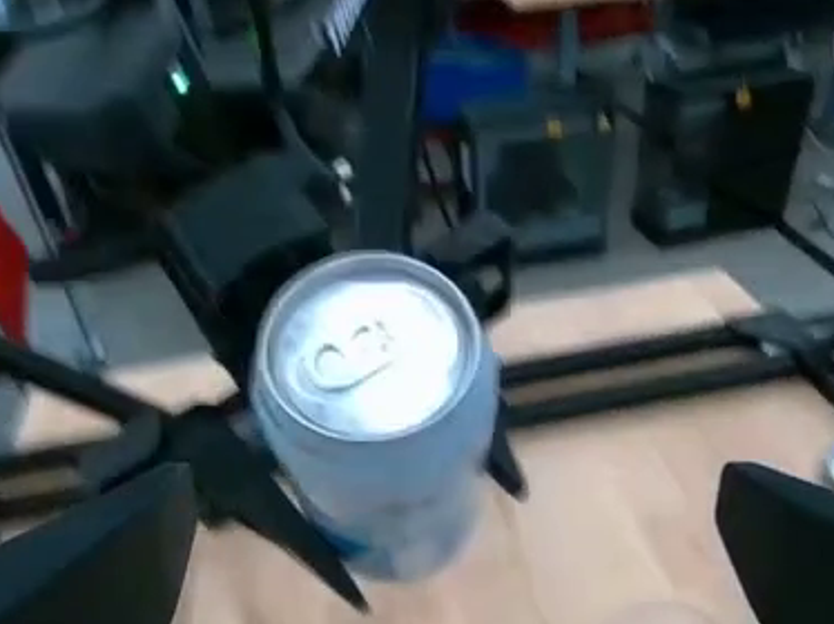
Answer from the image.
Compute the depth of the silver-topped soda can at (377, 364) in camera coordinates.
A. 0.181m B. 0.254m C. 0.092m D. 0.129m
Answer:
A
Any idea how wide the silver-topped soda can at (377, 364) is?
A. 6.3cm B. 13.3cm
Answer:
A
